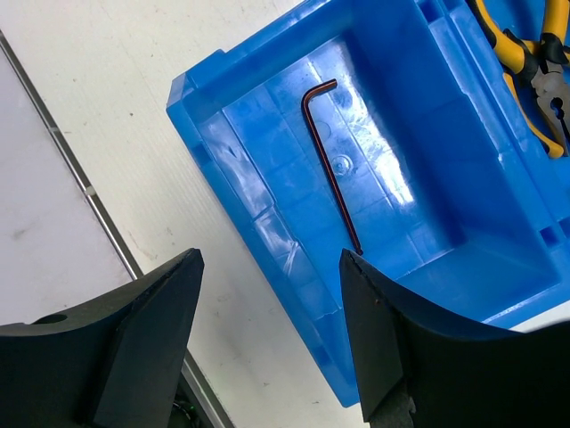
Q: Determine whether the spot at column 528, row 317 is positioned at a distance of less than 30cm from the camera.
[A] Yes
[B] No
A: A
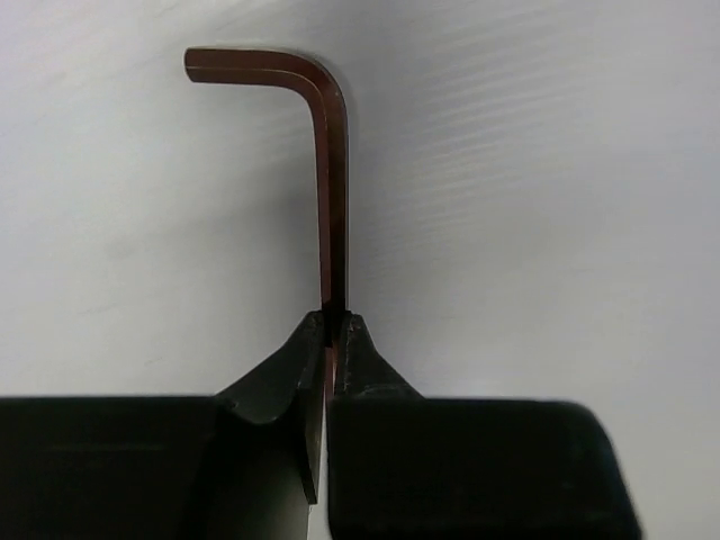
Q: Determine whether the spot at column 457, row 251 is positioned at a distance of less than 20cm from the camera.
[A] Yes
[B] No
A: A
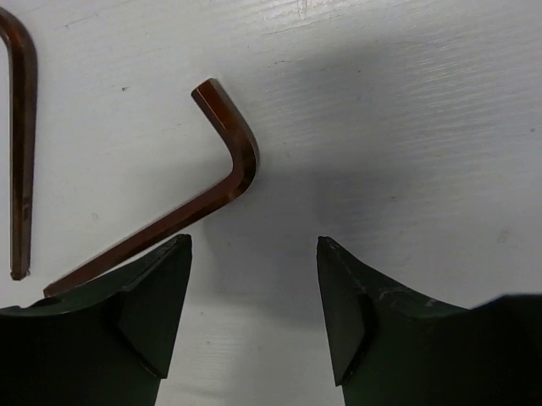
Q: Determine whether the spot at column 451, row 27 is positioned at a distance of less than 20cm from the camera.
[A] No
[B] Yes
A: B
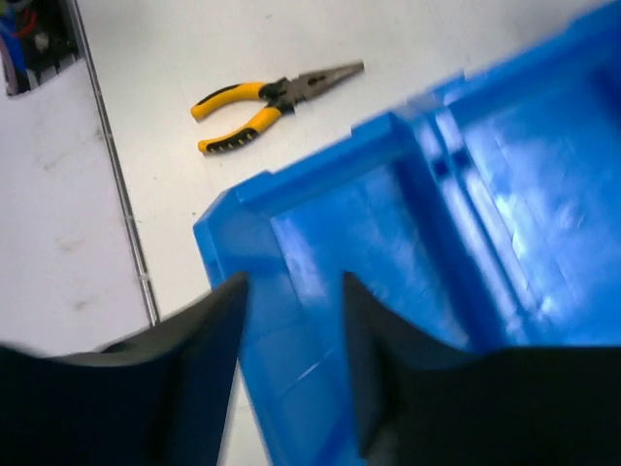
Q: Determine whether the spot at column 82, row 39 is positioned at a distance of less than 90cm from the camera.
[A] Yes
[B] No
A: A
